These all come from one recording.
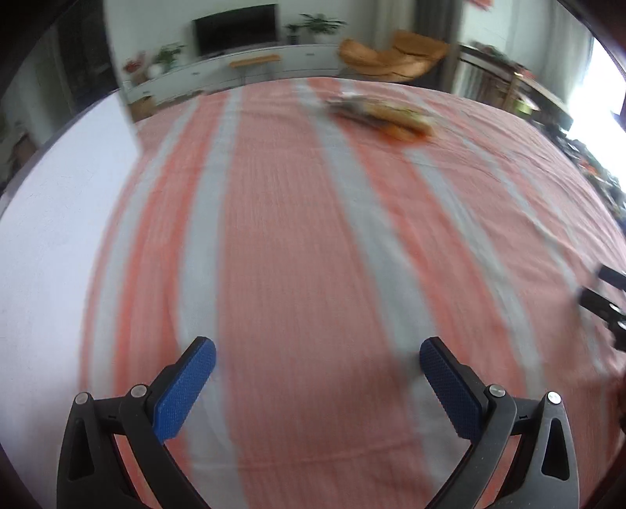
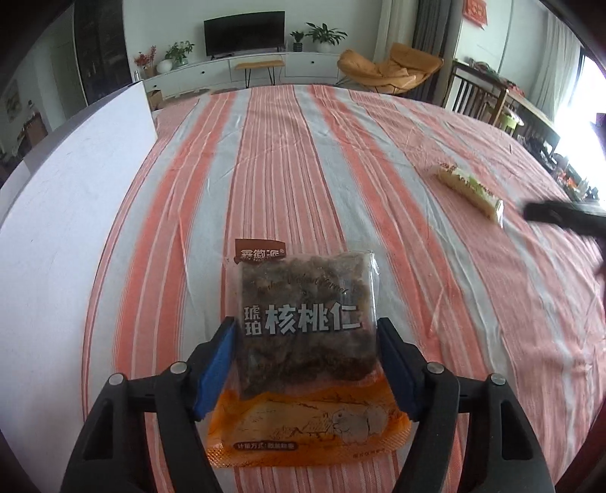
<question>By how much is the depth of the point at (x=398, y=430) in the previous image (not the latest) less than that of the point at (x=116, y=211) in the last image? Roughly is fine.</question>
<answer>77 millimetres</answer>
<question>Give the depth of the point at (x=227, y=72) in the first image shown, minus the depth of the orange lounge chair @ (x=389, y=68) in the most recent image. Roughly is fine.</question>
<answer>385 millimetres</answer>
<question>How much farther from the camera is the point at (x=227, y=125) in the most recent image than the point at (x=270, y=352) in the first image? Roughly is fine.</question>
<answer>156 millimetres</answer>
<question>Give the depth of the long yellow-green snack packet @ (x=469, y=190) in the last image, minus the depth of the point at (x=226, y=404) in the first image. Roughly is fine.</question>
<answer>99 millimetres</answer>
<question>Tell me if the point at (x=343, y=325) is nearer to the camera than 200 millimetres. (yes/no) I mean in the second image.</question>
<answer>yes</answer>
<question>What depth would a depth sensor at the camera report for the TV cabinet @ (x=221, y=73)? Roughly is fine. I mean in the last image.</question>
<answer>1722 millimetres</answer>
